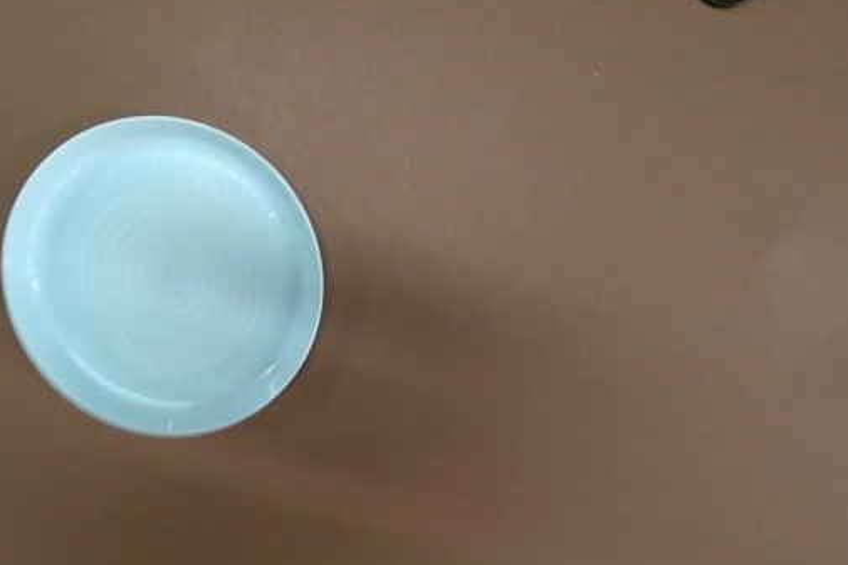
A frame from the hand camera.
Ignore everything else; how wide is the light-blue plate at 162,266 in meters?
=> Around 0.187 m, I'd say.
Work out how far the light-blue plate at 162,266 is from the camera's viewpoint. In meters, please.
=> It's 0.389 m away.
